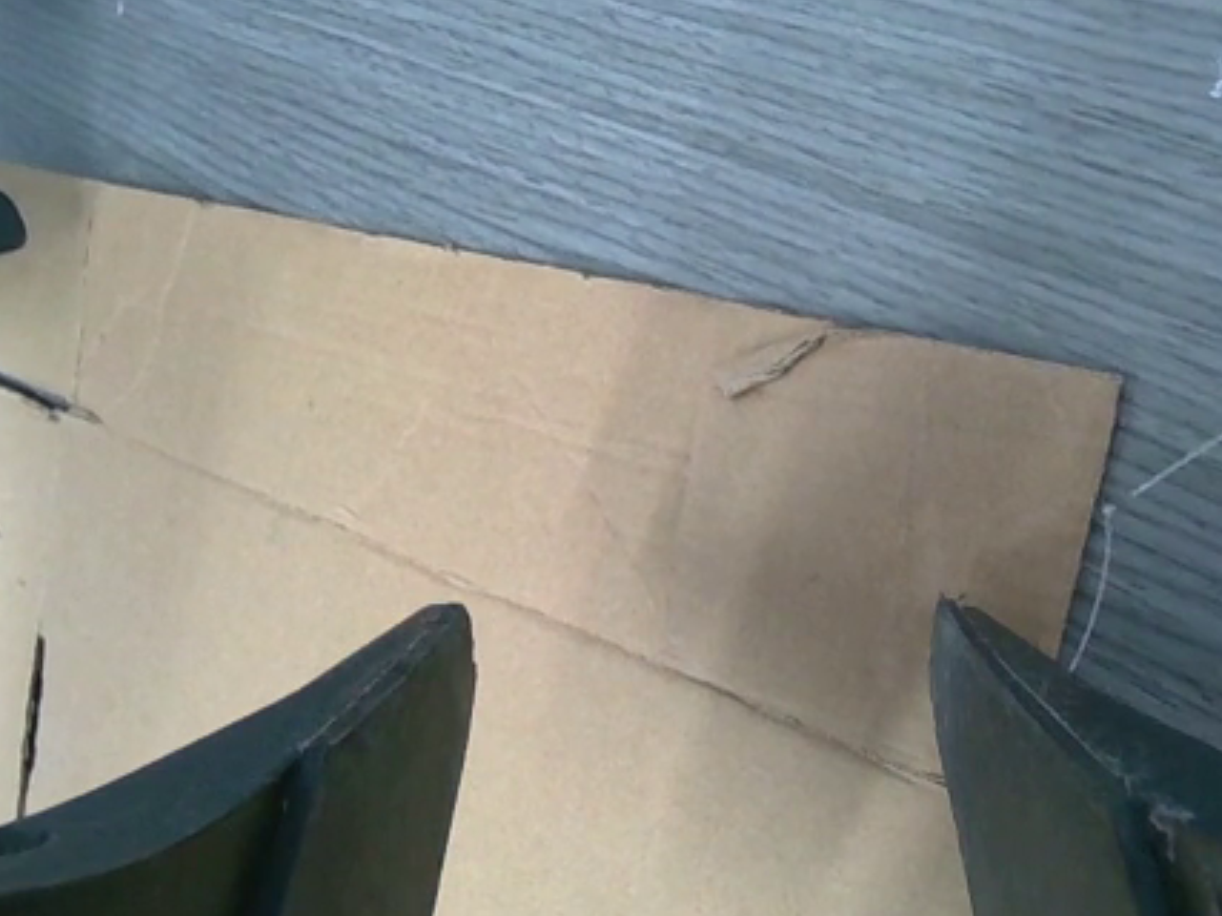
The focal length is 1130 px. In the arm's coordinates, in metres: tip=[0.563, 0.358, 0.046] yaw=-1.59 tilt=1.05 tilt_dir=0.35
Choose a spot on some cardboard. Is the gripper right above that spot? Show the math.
Cardboard: at (702, 516)
Where the gripper would land: (776, 616)
Gap right in the picture ≈ -0.012 m
Gap up in the picture ≈ 0.015 m
Picture right, in the arm's axes = (cos(yaw), sin(yaw)) = (cos(-1.59), sin(-1.59)) = (-0.019, -1.000)
Picture up, in the arm's axes = (-sin(yaw), cos(yaw)) = (1.000, -0.019)
Move = gap right · picture right + gap up · picture up = -0.012 · (-0.019, -1.000) + 0.015 · (1.000, -0.019) = (0.015, 0.012) m
New position = tip + move = (0.563, 0.358) + (0.015, 0.012) = (0.578, 0.370) m
Distance to move = √(0.015² + 0.012²) = 0.019 m
Lined up (within 0.02 m)? 0.019 < 0.02, so yes
